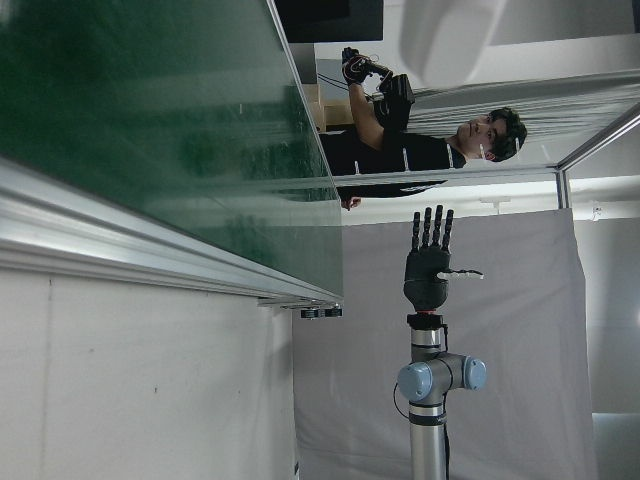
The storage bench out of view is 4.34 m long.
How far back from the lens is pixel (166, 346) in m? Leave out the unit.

0.641

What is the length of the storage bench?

4.34 m

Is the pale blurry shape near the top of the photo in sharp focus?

No, it's out of focus

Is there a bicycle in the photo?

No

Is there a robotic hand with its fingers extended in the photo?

Yes, a black robotic hand has its fingers extended.

